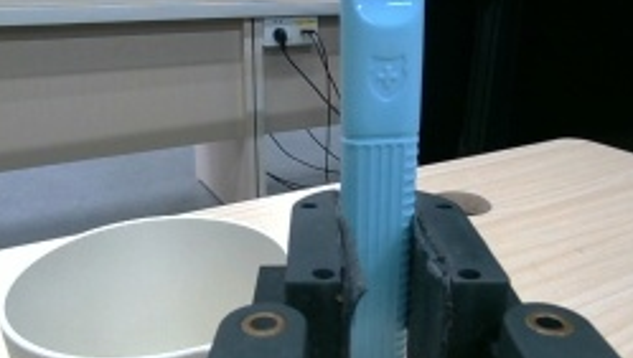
Of the spot at (x=120, y=313) and the spot at (x=77, y=173), the one sitting further away is the spot at (x=77, y=173).
From where the picture was taken, the spot at (x=306, y=145) is about 1.97m away.
The range from the camera to the spot at (x=306, y=173) is 2.05m.
As the crow flies, the spot at (x=120, y=313) to the spot at (x=306, y=173) is 1.87m.
The camera sees the spot at (x=97, y=39) at a depth of 1.42m.
The z-distance from the camera to the spot at (x=514, y=120) is 1.40m.
The segment joining the spot at (x=306, y=145) and the spot at (x=97, y=39) has a length of 0.79m.
